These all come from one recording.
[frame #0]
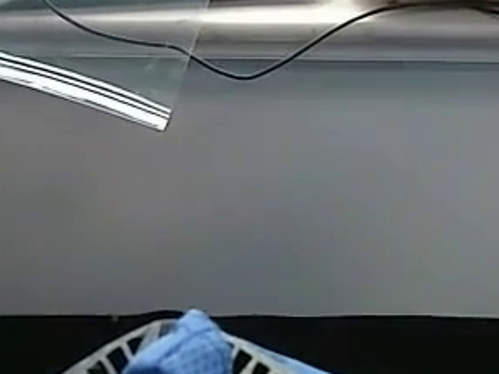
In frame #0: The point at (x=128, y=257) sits 0.670 m from the camera.
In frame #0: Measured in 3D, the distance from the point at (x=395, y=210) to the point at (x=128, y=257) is 0.228 m.
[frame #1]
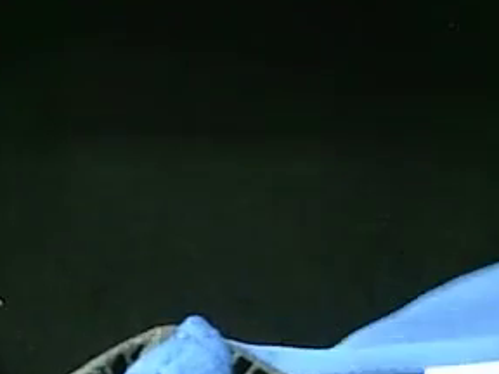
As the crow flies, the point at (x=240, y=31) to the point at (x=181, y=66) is 0.035 m.
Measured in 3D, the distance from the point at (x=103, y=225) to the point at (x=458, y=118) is 0.172 m.
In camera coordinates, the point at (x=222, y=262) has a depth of 0.343 m.
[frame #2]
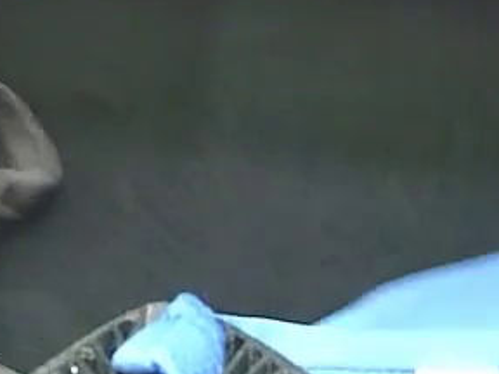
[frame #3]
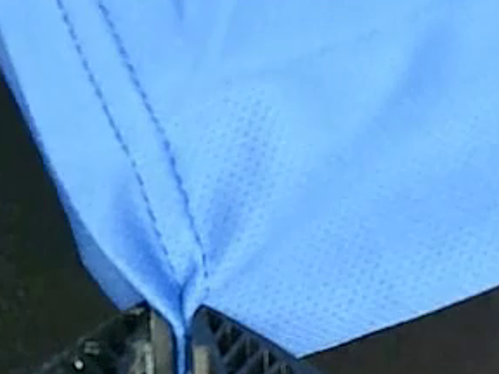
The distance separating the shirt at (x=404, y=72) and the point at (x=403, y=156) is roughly 0.020 m.
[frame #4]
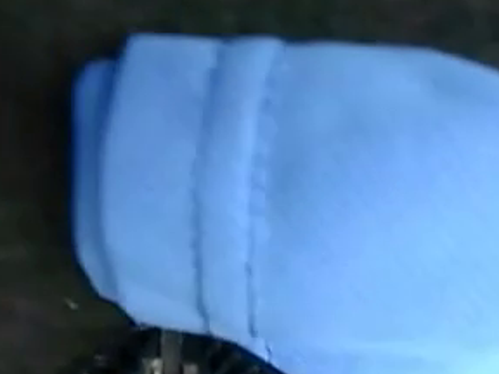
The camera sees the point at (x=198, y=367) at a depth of 0.115 m.
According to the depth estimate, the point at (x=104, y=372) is 0.110 m from the camera.
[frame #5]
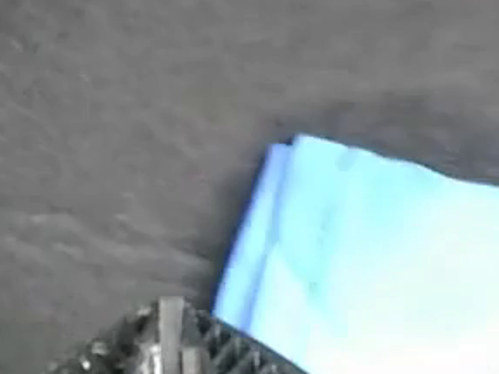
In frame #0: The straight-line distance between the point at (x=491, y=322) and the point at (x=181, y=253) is 0.289 m.
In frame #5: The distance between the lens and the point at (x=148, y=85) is 0.150 m.
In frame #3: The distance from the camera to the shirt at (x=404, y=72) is 0.185 m.
